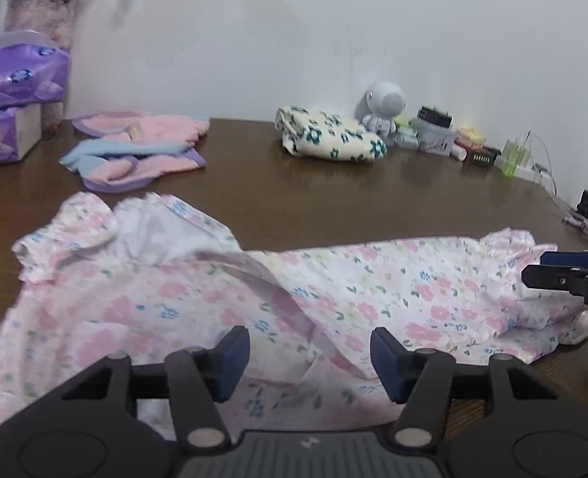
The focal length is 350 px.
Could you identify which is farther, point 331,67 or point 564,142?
point 564,142

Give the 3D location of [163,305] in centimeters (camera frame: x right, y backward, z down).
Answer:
(-8.4, -21.2, 4.2)

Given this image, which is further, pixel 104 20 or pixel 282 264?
pixel 104 20

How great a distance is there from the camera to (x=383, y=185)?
49.0 centimetres

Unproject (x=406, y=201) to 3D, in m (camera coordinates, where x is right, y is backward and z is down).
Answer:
(0.151, -0.457, -0.051)

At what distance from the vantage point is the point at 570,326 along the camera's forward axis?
24.5 cm

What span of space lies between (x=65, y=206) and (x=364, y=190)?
13.91 inches

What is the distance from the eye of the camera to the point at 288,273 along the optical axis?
24.2cm

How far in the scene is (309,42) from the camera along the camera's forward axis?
0.62m

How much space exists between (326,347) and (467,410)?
105 millimetres

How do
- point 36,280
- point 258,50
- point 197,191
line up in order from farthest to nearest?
1. point 258,50
2. point 197,191
3. point 36,280

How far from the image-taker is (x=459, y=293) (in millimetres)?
275

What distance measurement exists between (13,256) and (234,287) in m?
0.19

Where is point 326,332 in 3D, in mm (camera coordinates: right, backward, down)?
(20, -210, 57)

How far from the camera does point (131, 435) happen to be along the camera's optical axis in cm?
5.5

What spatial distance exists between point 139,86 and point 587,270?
0.69 metres

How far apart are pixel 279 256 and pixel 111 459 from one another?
21.0cm

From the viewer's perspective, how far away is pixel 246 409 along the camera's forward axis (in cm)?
16.1

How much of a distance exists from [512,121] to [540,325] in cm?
90.4

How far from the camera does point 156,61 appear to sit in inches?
21.59

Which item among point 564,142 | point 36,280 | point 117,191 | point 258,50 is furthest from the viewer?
point 564,142

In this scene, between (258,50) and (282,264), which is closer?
(282,264)

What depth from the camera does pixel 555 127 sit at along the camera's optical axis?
96.3 centimetres
